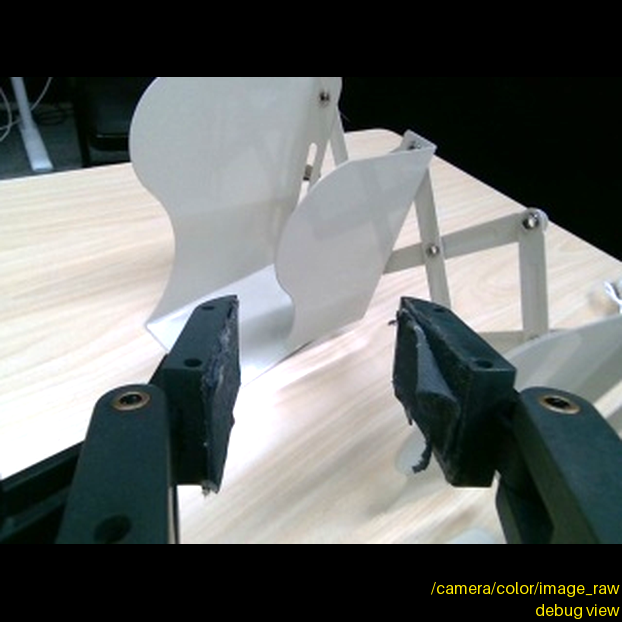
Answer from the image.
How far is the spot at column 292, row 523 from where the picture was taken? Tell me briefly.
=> Roughly 22.8 cm.
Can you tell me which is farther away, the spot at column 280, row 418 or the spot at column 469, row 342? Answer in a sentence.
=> The spot at column 280, row 418 sits farther back.
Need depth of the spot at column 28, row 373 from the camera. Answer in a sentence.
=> The camera is 25.7 cm from the spot at column 28, row 373.
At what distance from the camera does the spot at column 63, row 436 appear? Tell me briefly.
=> Somewhere near 23.3 cm.
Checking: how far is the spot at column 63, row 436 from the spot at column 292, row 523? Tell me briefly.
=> Roughly 14.0 cm.
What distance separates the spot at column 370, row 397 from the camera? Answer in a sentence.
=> The depth is 30.2 cm.
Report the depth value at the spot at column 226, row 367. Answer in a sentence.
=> It's roughly 9.2 cm from the lens.
